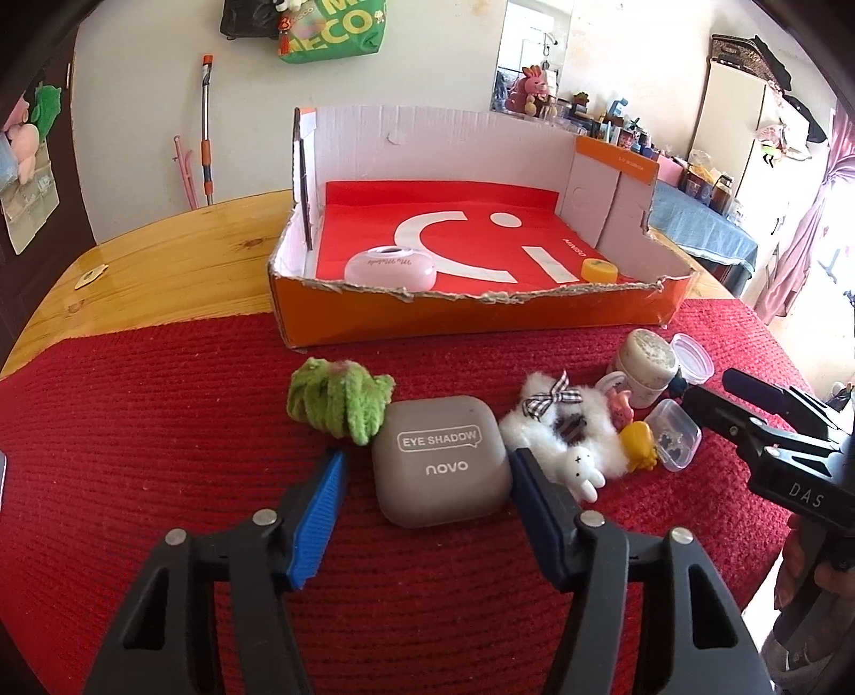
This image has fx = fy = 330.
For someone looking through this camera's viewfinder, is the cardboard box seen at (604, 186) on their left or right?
right

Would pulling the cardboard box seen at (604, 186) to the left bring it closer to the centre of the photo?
yes

